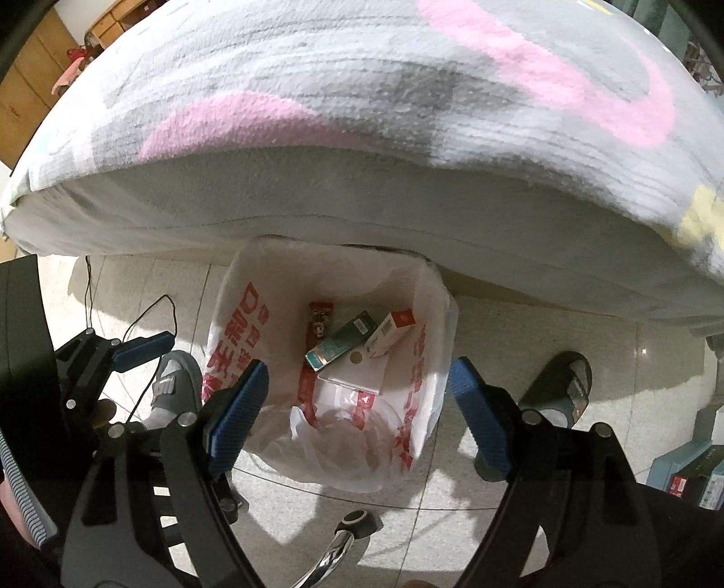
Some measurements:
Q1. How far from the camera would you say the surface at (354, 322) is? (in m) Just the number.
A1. 0.421

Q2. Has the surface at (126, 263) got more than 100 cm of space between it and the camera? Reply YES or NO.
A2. NO

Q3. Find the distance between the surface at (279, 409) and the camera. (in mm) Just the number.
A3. 330

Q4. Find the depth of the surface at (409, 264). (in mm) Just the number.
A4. 256

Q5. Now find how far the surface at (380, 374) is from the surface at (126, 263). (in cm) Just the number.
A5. 73.0

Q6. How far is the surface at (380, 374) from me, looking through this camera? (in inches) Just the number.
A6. 16.3

